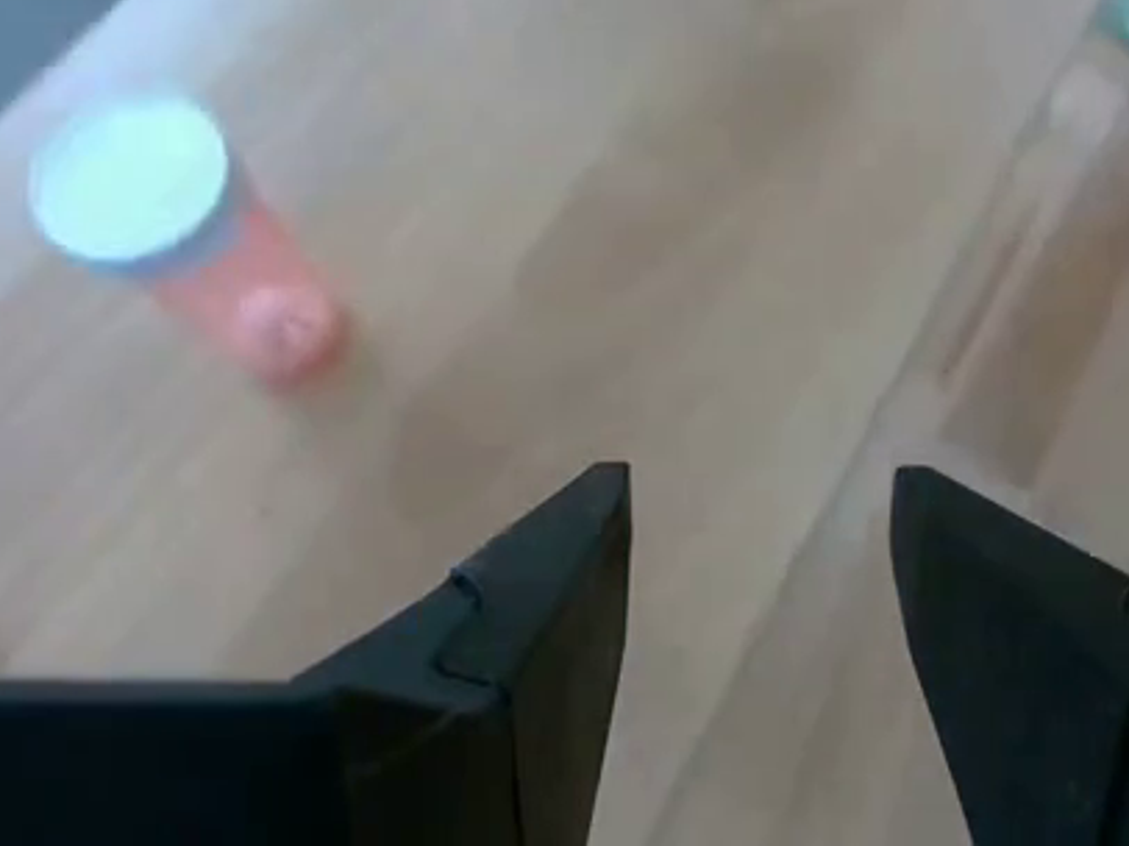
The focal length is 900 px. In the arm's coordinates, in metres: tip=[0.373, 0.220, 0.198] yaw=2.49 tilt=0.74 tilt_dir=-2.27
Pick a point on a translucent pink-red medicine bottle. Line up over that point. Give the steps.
Translucent pink-red medicine bottle: at (148, 207)
Going straight down, the gripper lands at: (739, 586)
Gap right in the image ≈ -0.085 m
Gap up in the image ≈ 0.042 m
Image right, in the arm's axes = (cos(yaw), sin(yaw)) = (cos(2.49), sin(2.49)) = (-0.795, 0.606)
Image up, in the arm's axes = (-sin(yaw), cos(yaw)) = (-0.606, -0.795)
Move = gap right × image right + gap up × image up = -0.085 × (-0.795, 0.606) + 0.042 × (-0.606, -0.795) = (0.042, -0.085) m
Goal = tip + move = (0.373, 0.220) + (0.042, -0.085) = (0.415, 0.135) m
Distance to move = √(0.042² + (-0.085)²) = 0.095 m
Lined up to begin with (within 0.02 m)? 0.095 ≥ 0.02, so no
